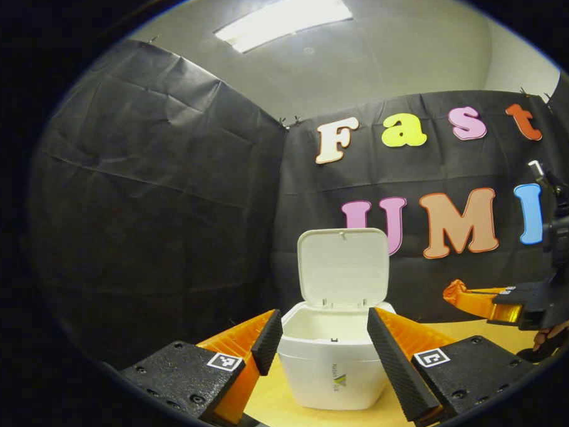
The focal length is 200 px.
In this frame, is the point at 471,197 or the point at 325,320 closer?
the point at 325,320

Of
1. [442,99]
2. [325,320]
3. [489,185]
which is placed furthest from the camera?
[442,99]

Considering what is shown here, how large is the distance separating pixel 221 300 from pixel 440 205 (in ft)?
3.489

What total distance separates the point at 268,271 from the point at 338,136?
38.53 inches

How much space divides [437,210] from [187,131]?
3.595ft

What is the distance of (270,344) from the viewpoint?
10.2 centimetres

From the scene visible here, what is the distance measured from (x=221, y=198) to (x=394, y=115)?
1007 millimetres

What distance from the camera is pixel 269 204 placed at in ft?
3.713

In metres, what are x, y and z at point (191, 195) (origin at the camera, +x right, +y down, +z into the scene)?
(-0.357, -0.077, 0.694)

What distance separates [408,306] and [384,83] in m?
2.333

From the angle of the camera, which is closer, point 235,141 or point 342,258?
point 342,258

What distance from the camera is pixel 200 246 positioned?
71.9 centimetres

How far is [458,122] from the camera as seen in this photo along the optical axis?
0.588 m

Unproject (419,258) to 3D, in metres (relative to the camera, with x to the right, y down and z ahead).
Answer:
(0.575, 0.226, 0.693)

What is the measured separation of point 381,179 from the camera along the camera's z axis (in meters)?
0.861

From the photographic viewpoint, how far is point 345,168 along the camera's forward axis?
99.6 centimetres

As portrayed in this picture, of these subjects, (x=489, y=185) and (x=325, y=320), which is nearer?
(x=325, y=320)

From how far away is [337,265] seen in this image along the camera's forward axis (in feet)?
1.375

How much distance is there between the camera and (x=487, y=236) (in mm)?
488

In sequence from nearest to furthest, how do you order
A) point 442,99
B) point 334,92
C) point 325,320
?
point 325,320 < point 442,99 < point 334,92

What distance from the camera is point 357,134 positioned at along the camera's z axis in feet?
3.209

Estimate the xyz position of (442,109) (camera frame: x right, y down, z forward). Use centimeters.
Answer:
(77.7, -62.8, 64.2)

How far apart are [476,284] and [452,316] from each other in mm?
199
